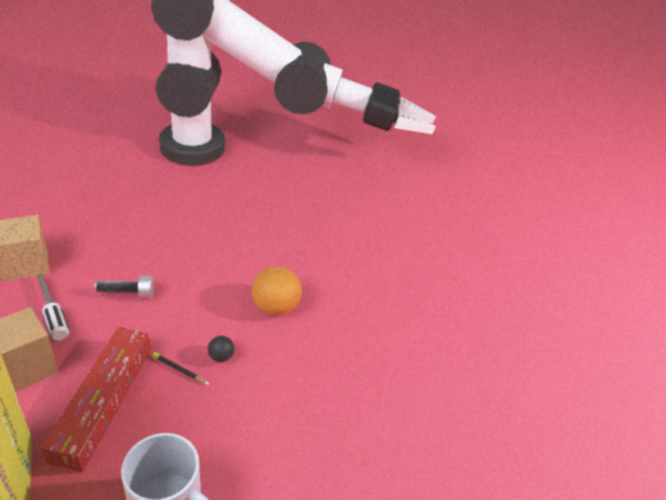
<question>Does the camera see the box at 97,400 at a greater distance than the bolt at 128,286? Reply YES or NO.</question>
<answer>NO</answer>
<question>What is the depth value of the screwdriver at 52,314?</question>
<answer>0.908m</answer>
<question>Say how far the screwdriver at 52,314 is from the ball at 221,348.</question>
<answer>0.262m</answer>
<question>Which sits in front relative to the camera, pixel 19,432 or pixel 517,431?</question>
<answer>pixel 19,432</answer>
<question>Pick the farther one: pixel 220,156 or the ball at 221,348.</question>
<answer>pixel 220,156</answer>
